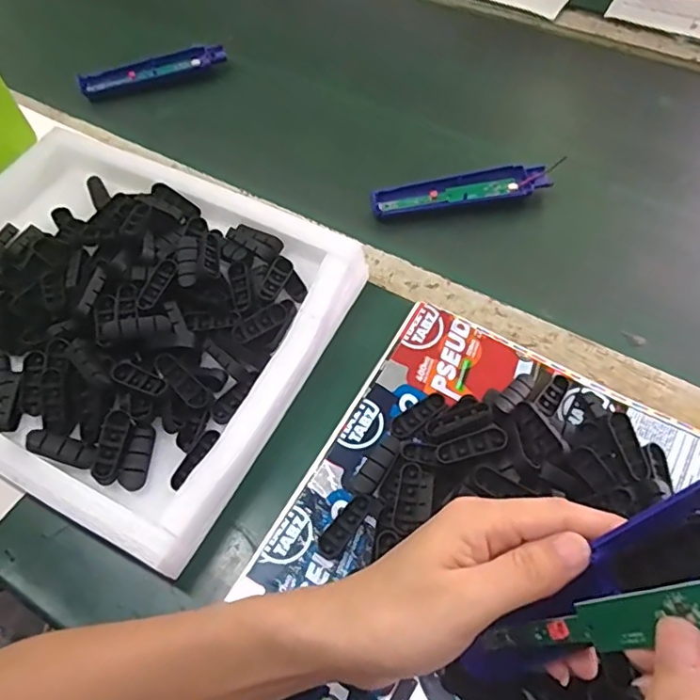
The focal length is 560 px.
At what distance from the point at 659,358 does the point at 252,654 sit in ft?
1.273

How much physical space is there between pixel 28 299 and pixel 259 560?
27.6cm

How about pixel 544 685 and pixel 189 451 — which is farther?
pixel 189 451

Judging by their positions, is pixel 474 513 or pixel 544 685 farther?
pixel 544 685

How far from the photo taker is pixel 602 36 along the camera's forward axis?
683 mm

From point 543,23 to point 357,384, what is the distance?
55.5cm

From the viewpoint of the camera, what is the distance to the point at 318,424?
436 mm

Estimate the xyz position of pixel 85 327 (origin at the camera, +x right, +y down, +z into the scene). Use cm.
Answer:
(-20.7, -1.7, 44.0)

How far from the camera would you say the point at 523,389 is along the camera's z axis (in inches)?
16.54

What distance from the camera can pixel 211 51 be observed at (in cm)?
67.7

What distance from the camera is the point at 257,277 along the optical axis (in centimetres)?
46.4

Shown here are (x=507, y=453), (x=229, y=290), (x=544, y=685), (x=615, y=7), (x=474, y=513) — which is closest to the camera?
(x=474, y=513)

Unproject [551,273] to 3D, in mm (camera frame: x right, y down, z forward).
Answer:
(191, -73, 533)

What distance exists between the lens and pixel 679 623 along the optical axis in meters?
0.191

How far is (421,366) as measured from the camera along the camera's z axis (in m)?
0.444

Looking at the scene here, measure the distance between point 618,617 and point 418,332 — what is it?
0.271 m

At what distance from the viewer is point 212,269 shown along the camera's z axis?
458mm

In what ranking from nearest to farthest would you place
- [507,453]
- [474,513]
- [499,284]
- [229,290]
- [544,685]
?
[474,513] → [544,685] → [507,453] → [229,290] → [499,284]

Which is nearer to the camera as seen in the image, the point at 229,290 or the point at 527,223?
the point at 229,290

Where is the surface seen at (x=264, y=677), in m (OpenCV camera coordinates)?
(-0.039, 0.151, 0.259)

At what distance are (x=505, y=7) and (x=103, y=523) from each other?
2.466ft

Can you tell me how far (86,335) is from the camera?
43.7 cm

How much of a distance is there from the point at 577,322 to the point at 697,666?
359 mm
